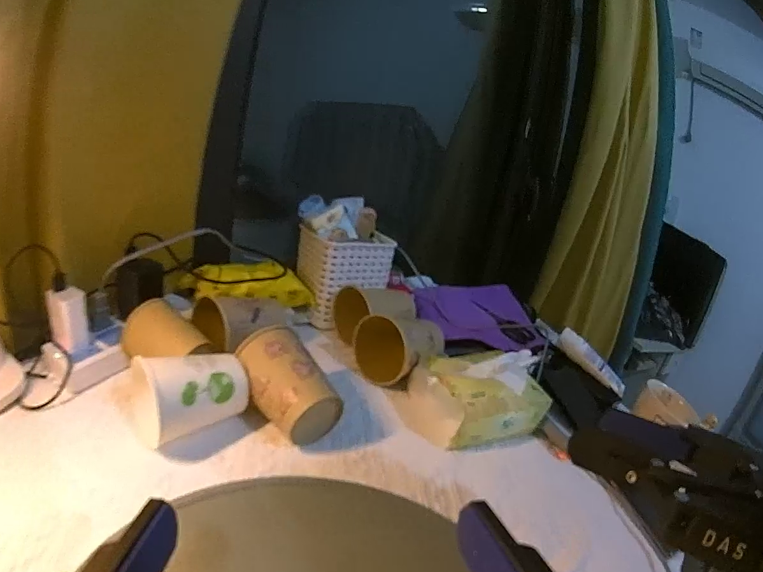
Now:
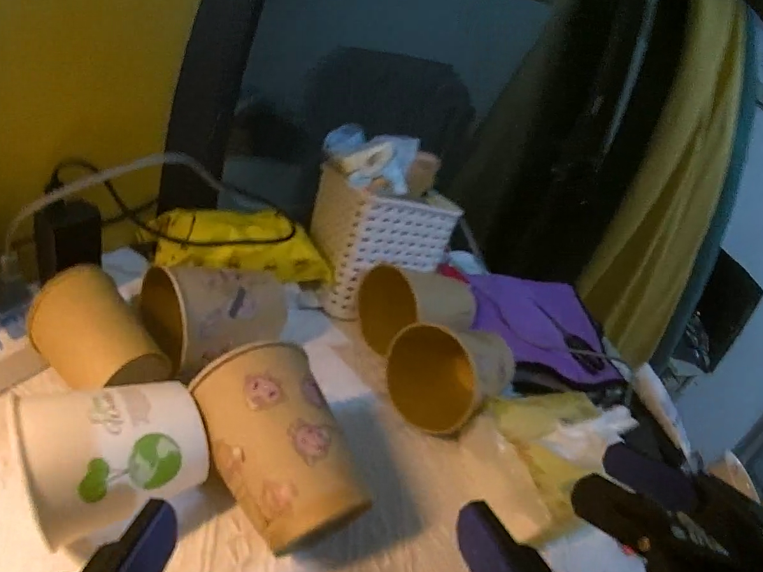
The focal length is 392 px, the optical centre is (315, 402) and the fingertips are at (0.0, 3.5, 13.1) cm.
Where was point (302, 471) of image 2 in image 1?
[299, 383]
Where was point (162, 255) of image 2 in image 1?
[202, 293]
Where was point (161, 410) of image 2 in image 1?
[222, 362]
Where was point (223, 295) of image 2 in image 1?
[246, 311]
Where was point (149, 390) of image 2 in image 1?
[213, 356]
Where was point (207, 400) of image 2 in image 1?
[246, 358]
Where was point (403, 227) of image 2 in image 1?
[357, 260]
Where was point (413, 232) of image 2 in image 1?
[364, 263]
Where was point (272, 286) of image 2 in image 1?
[276, 306]
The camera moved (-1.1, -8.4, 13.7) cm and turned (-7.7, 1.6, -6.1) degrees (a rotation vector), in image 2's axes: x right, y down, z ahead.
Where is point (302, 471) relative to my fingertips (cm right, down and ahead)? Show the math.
Same point in image 1: (299, 383)
Lens distortion: small
Corrected for the turn = (299, 383) rotated by (7.7, -1.6, 6.1) degrees = (293, 327)
Disparity in y = 327 - 471 = -144 px
Pixels from centre = 327 - 402 = -75 px
Depth = (focal length × move down - pixels from centre × move ahead) / disparity = (392 × (-8.4) - (-75) × 13.7) / (-144) = (-3292.8 - (-1027.5)) / (-144) = -2265.3 / (-144) = 15.7 cm
Right of the camera = (x - centre x) × depth / focal length = (302 - 315) × 15.7 / 392 = -0.5 cm
Down from the camera = (y - centre y) × depth / focal length = (471 - 402) × 15.7 / 392 = 2.8 cm
From the fingertips = (right, down, depth) - fingertips = (-0.5, 2.8, 15.7) - (0.0, 3.5, 13.1) = (-0.5, -0.7, 2.6) cm
Between the fingers? no
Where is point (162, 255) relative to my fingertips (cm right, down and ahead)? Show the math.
Same point in image 1: (202, 293)
Lens distortion: too large to triangulate
Depth ≈ 26.4 cm
Right of the camera ≈ -11.5 cm
Down from the camera ≈ -11.1 cm
From the fingertips = (right, down, depth) - fingertips = (-11.5, -11.1, 26.4) - (0.0, 3.5, 13.1) = (-11.5, -14.6, 13.3) cm
Between the fingers? no
